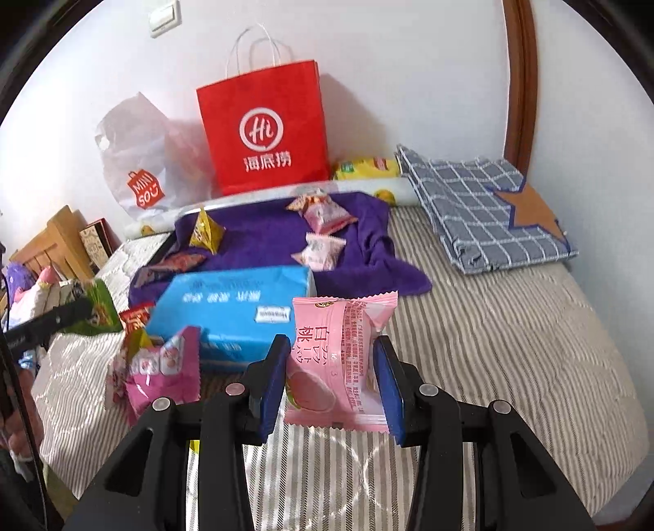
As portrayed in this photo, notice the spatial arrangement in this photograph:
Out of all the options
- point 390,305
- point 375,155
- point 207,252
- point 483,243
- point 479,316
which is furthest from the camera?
point 375,155

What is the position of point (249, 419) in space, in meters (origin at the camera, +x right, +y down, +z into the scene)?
(-0.026, 0.044, 0.067)

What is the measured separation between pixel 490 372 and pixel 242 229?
1.308 feet

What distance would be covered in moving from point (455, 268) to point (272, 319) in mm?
232

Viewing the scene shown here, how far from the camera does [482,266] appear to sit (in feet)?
0.860

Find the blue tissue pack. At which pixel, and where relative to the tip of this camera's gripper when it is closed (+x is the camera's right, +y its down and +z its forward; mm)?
(233, 311), offset (-79, -10, 59)

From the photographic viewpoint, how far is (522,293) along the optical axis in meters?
0.246

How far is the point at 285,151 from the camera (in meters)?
0.413

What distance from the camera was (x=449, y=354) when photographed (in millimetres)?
204

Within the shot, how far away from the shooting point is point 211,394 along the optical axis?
0.620 feet

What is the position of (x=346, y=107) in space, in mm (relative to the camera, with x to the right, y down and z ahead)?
(30, -362, 445)

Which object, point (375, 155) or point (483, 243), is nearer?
point (483, 243)

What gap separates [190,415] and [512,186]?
54.6cm

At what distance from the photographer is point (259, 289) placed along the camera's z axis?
8.01 inches

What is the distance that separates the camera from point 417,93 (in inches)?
16.18

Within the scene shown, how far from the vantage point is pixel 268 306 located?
18.9cm

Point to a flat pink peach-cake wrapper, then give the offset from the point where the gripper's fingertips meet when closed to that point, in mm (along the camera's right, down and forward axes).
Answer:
(341,360), offset (3, -4, -33)

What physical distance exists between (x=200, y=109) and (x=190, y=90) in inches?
5.44

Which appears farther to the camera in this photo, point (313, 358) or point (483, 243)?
point (483, 243)
